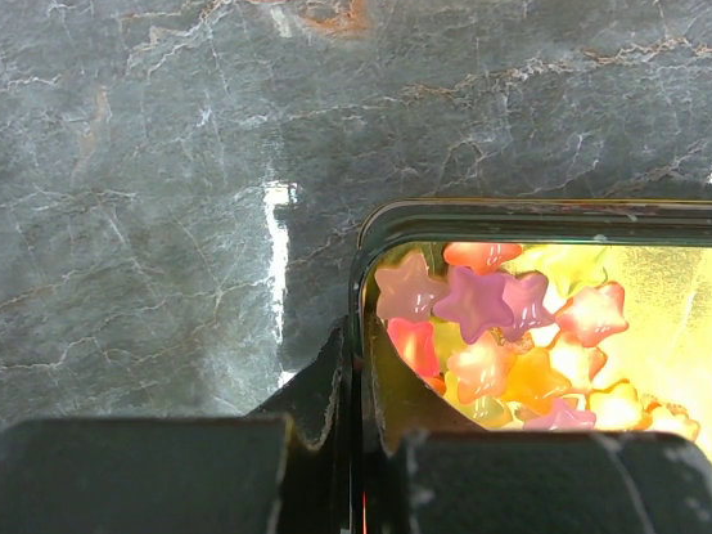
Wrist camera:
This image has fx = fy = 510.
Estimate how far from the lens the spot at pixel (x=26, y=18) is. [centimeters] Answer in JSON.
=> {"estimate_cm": 13.6}
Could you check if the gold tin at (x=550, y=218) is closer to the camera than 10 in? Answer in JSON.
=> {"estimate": true}
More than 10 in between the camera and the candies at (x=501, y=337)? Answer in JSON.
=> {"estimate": false}
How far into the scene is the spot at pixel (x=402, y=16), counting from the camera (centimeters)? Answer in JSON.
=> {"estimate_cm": 13.6}
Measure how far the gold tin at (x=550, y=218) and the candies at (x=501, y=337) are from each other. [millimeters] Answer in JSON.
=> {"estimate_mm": 40}
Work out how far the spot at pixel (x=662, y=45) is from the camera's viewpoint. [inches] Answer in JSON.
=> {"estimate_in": 5.4}
